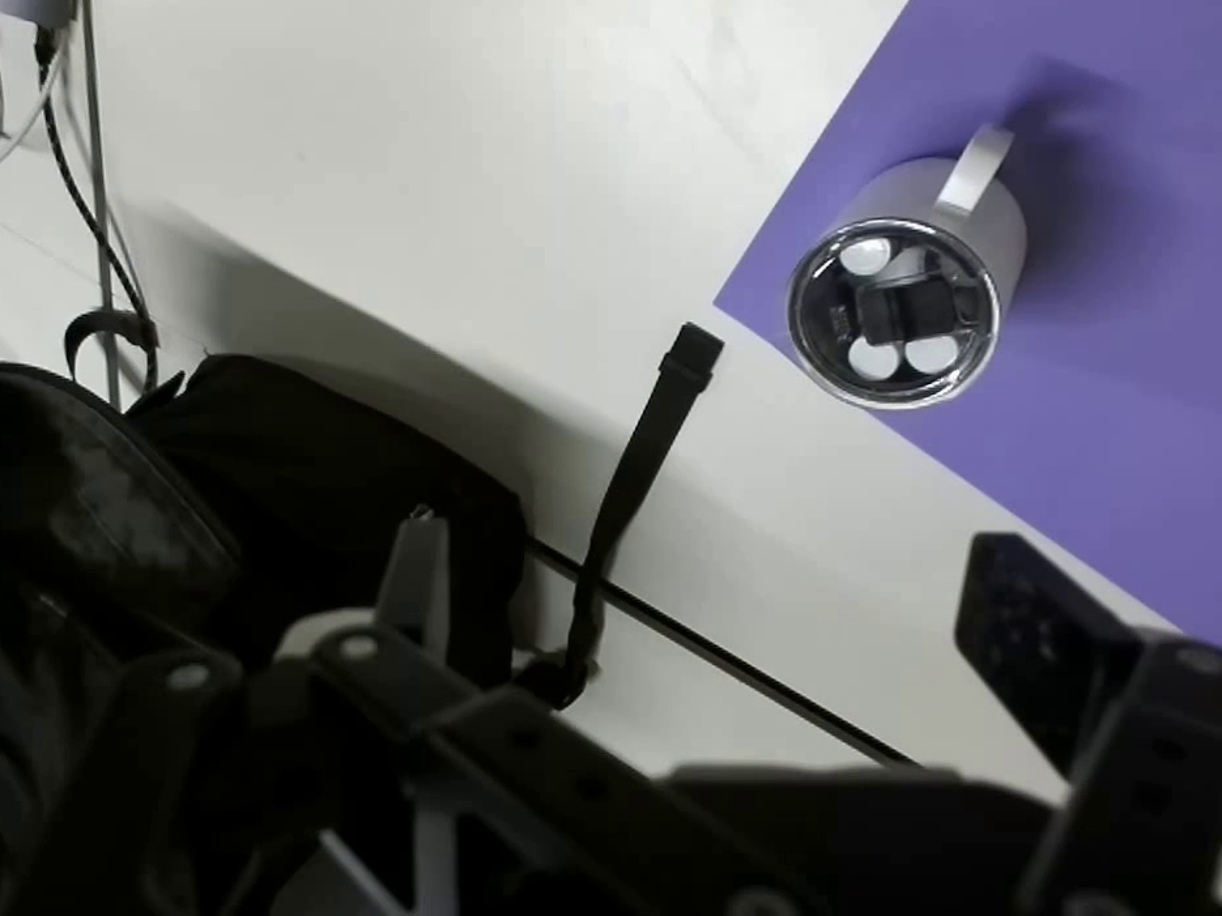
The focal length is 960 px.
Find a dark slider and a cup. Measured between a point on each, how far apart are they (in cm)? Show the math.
Dark slider: pixel (906, 309), depth ~ 39.5 cm
Cup: pixel (975, 205), depth ~ 37.7 cm
Gap in the image plane ~ 4.3 cm
Depth gap = 39.5 - 37.7 = 1.8 cm
Total distance = sqrt(gap in the image plane**2 + depth gap**2) = sqrt(4.3**2 + 1.8**2) = 4.7 cm
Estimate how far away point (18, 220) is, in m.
0.845
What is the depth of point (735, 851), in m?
0.075
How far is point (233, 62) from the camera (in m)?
0.637
